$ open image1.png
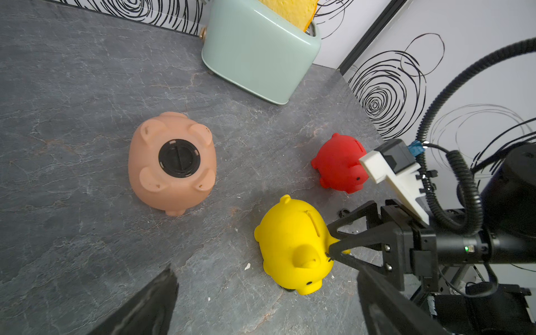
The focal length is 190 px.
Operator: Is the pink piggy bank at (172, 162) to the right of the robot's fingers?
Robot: No.
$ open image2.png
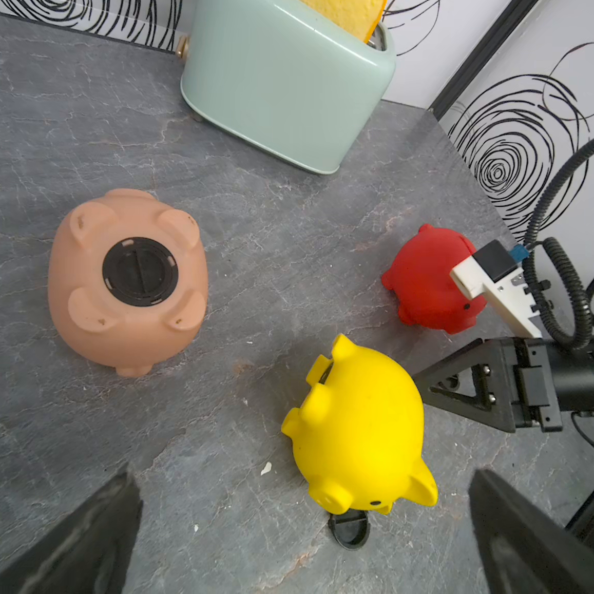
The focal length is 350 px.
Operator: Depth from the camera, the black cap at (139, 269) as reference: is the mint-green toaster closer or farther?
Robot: Farther.
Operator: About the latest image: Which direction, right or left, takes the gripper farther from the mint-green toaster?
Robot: Right.
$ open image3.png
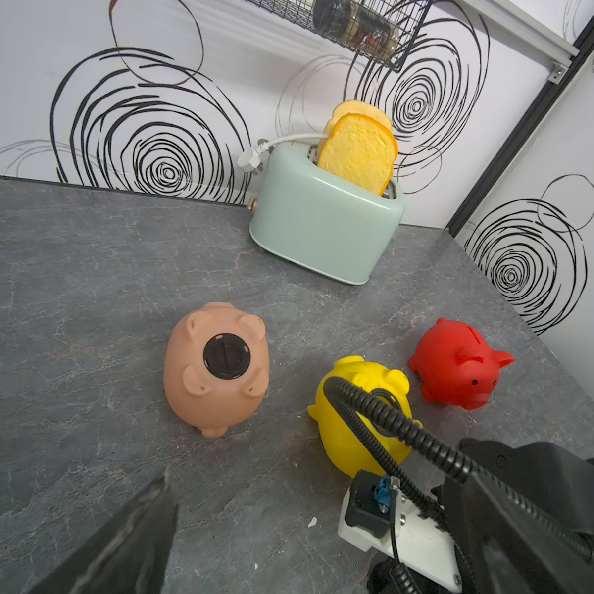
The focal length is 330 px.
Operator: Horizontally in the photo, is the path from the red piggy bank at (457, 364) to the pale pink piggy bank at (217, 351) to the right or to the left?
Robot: Left.
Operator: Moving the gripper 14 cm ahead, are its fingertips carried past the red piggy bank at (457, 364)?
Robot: No.
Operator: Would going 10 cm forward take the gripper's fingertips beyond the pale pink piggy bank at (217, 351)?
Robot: No.
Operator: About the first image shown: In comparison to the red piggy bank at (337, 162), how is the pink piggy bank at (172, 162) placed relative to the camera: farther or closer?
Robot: Closer.
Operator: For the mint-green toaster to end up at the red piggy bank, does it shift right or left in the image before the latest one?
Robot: Right.
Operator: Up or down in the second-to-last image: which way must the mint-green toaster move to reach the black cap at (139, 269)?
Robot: Down.
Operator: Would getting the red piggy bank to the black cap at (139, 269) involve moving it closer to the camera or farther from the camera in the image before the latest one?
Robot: Closer.
